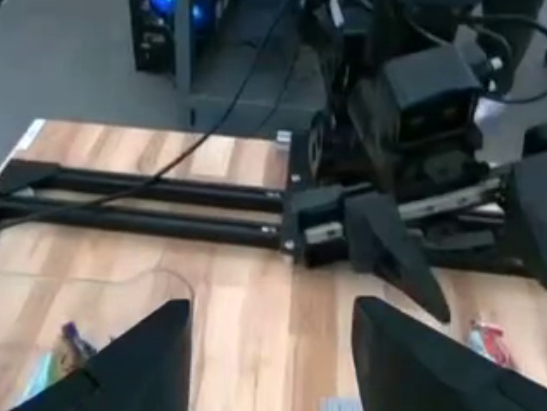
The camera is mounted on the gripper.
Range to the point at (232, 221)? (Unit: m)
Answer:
About 0.58 m.
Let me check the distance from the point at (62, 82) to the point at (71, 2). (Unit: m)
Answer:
About 0.90 m.
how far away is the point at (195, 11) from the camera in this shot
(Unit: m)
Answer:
About 2.09 m.
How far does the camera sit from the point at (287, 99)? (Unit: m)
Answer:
About 2.07 m.
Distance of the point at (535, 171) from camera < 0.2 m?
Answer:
No.
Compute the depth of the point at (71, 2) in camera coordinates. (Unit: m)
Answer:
About 3.03 m.
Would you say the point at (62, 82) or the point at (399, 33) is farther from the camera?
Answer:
The point at (62, 82).
